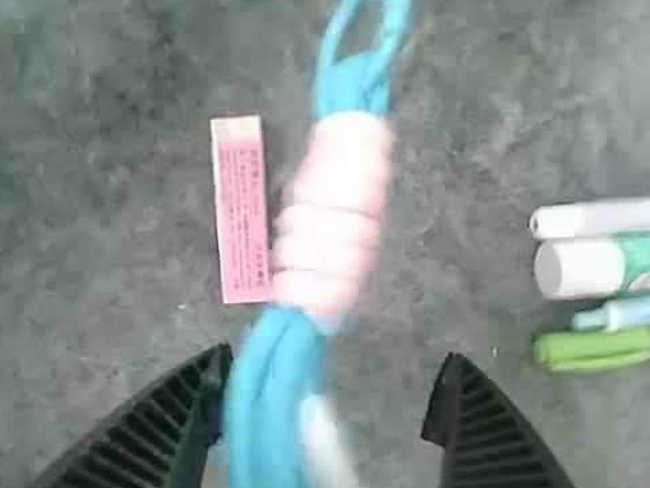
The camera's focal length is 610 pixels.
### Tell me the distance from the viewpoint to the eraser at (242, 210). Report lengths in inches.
7.6

